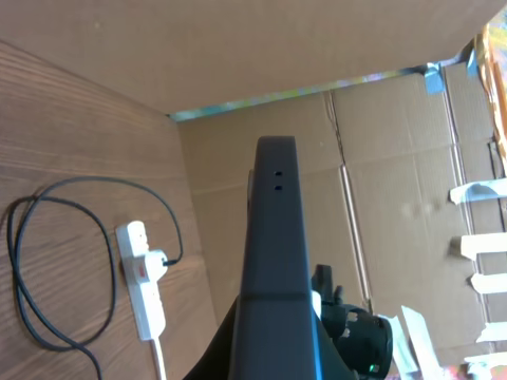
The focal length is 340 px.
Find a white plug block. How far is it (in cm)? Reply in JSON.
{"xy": [143, 260], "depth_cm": 57.1}
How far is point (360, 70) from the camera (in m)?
0.821
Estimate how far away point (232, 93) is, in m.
0.824
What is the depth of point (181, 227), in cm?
86.3
